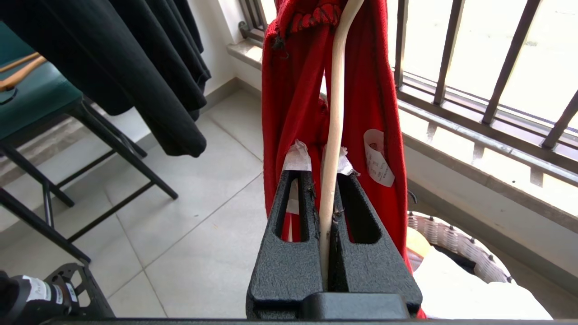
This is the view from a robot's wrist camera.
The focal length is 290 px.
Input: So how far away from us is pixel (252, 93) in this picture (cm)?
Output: Approximately 156.5 centimeters.
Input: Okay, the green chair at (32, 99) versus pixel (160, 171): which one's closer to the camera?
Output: The nearer one is the green chair at (32, 99).
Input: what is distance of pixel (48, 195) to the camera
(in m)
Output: The camera is 1.153 meters from pixel (48, 195).
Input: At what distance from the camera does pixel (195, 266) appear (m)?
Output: 1.020 meters, roughly.
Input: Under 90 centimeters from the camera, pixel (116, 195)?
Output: no
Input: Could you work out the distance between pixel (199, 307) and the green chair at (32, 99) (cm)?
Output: 75.6 centimeters
